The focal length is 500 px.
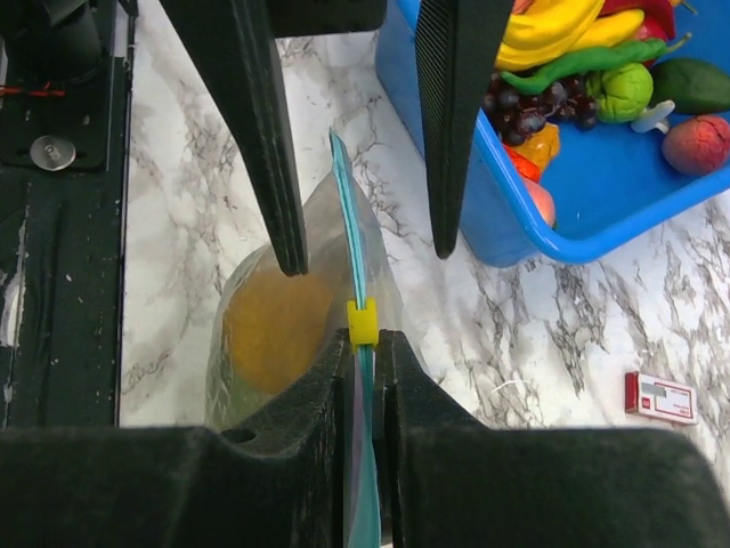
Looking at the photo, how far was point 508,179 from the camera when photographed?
333mm

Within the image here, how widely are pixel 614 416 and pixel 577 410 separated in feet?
0.130

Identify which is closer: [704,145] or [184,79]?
[184,79]

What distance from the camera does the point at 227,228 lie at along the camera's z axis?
0.408 metres

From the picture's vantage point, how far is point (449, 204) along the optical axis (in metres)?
0.134

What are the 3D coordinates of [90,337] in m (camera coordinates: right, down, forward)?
(-0.194, 0.045, 0.359)

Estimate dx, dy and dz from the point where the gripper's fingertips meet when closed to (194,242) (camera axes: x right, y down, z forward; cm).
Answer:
(-13.6, -4.4, 24.8)

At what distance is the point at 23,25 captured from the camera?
1.100ft

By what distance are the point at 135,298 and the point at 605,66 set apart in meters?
0.474

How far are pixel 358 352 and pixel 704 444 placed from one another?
488 mm

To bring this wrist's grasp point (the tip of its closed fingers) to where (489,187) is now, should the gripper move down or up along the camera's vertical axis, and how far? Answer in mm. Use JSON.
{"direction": "up", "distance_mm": 84}

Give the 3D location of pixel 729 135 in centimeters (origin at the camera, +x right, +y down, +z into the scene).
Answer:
(38.8, -14.8, 50.1)

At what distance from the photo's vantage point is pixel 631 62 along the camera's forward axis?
490 mm

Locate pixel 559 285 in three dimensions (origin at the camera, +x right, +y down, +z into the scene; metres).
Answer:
(0.190, 0.012, 0.471)

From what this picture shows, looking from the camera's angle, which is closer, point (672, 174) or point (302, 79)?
point (302, 79)

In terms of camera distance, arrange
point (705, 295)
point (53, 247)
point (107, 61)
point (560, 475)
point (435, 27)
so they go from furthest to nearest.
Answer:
point (705, 295), point (107, 61), point (53, 247), point (435, 27), point (560, 475)

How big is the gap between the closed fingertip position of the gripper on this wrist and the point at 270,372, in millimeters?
88

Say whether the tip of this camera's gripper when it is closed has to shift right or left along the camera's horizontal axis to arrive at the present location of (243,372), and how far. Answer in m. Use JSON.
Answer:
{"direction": "left", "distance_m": 0.058}

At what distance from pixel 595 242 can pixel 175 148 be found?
339mm

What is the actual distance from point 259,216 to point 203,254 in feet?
0.180

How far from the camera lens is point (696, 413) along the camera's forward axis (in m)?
0.448

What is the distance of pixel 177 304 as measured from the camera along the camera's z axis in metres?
0.380

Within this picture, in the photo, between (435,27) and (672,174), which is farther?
(672,174)

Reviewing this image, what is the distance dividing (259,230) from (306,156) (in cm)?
8.3

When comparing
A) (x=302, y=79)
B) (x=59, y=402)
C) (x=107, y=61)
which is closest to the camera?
(x=59, y=402)

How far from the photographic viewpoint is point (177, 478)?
0.105 feet

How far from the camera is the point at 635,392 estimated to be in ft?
1.442
